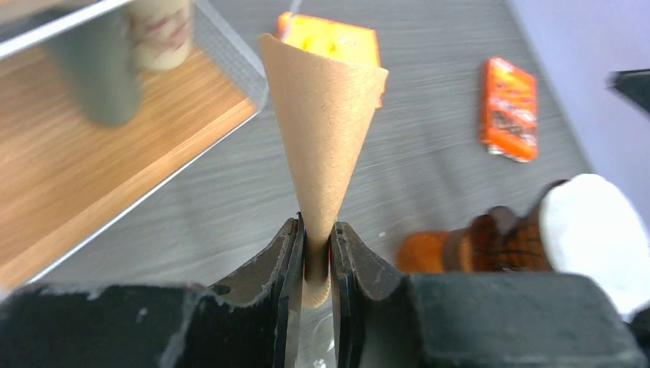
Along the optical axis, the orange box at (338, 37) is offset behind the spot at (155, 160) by 104mm.
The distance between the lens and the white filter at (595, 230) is 256mm.
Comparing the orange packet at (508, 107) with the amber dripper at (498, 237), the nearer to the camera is the amber dripper.
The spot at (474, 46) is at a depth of 629mm.
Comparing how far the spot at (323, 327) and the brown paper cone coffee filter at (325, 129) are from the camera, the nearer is the brown paper cone coffee filter at (325, 129).
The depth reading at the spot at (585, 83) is 654mm.
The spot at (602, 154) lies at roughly 653mm from the camera.
